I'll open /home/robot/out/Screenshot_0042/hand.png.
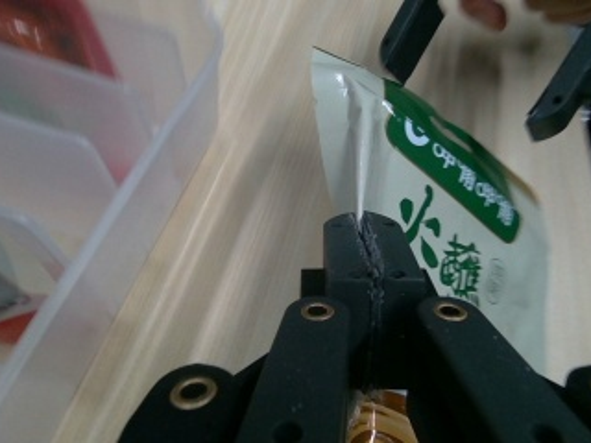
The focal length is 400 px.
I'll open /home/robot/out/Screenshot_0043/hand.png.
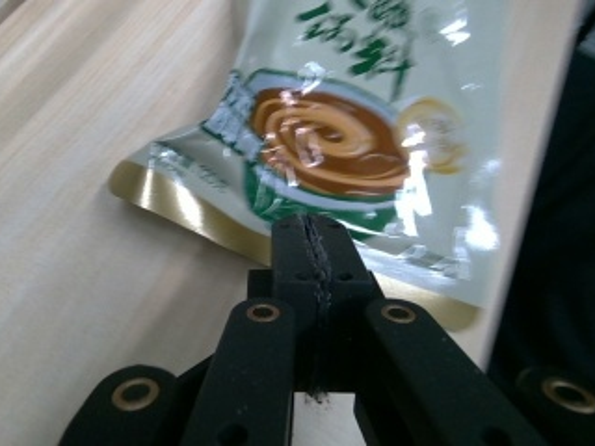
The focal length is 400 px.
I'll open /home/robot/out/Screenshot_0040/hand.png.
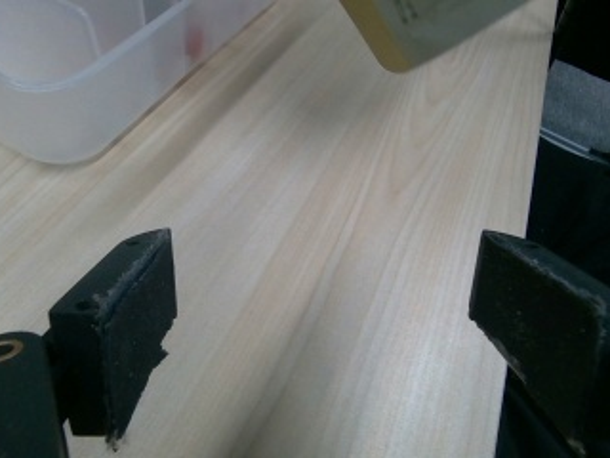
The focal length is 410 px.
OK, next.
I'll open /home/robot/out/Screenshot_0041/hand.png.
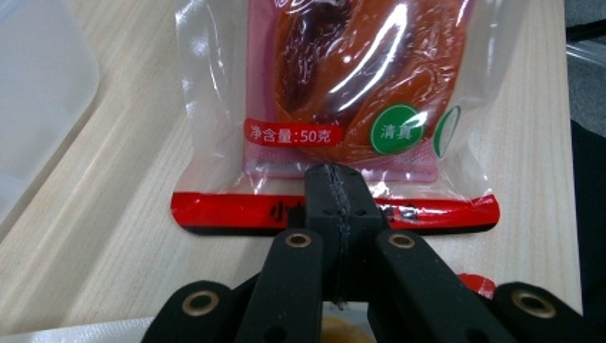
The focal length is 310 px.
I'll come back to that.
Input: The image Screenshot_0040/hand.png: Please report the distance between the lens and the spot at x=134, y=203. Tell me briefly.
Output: Estimated at 17.4 centimeters.
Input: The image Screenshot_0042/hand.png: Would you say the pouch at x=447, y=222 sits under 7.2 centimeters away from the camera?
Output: no
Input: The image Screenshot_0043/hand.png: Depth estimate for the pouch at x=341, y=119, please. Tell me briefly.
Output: Somewhere near 13.2 centimeters.
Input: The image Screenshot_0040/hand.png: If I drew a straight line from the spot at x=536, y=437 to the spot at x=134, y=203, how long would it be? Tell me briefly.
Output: Estimated: 23.2 centimeters.
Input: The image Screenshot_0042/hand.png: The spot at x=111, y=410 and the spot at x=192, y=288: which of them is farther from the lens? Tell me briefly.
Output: The spot at x=192, y=288, by depth.
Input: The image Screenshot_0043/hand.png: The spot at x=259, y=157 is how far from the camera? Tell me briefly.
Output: About 12.4 centimeters.
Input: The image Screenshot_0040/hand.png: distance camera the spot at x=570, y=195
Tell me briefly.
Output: I'd say 34.2 centimeters.
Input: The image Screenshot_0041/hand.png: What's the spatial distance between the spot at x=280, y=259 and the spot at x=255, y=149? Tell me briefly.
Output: About 3.9 centimeters, straight-line.
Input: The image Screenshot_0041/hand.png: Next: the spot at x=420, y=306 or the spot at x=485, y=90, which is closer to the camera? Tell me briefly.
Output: It's the spot at x=420, y=306.
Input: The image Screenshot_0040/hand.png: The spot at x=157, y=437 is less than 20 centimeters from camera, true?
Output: yes
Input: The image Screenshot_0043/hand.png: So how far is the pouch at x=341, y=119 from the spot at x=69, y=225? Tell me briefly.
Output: About 9.1 centimeters, straight-line.
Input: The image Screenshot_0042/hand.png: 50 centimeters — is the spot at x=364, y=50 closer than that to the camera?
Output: yes
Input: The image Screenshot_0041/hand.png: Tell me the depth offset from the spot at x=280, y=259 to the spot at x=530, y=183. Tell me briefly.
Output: 6.3 centimeters more distance.
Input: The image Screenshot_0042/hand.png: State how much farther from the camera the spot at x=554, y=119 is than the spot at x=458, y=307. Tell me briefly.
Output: About 6.2 centimeters.
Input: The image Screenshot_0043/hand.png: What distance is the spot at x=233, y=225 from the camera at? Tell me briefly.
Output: That's 11.8 centimeters.
